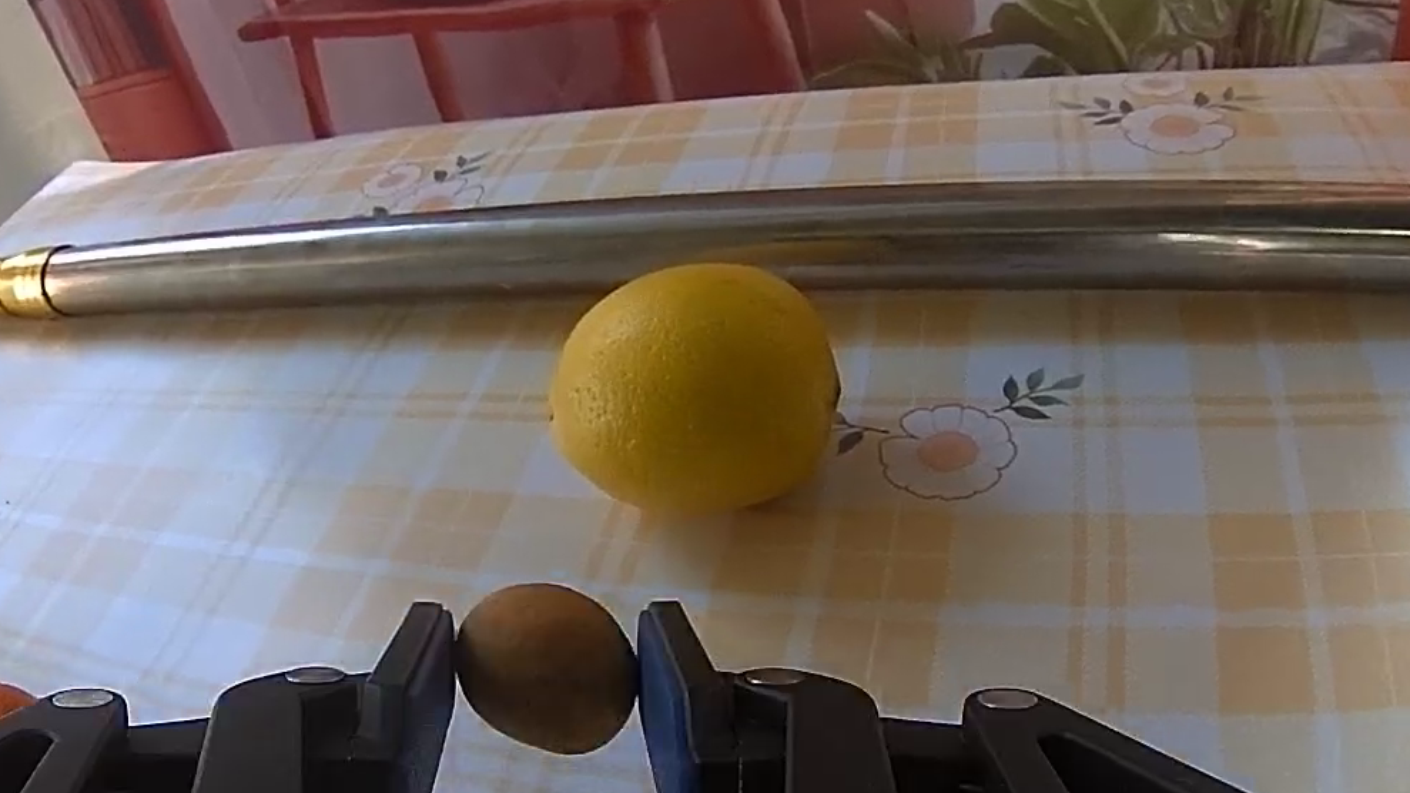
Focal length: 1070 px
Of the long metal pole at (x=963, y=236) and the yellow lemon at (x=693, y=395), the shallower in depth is the yellow lemon.
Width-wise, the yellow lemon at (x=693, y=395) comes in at six centimetres.
